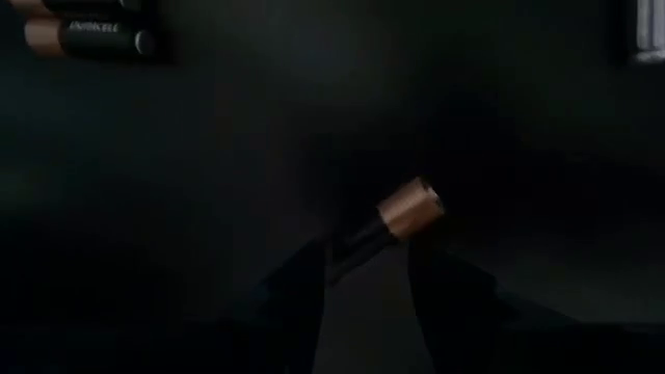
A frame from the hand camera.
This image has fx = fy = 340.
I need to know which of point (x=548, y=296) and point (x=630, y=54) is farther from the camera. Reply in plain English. Point (x=548, y=296), I'd say.
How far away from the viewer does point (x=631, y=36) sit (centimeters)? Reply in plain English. Roughly 8.5 centimetres from the viewpoint.
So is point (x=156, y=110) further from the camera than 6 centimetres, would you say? Yes.
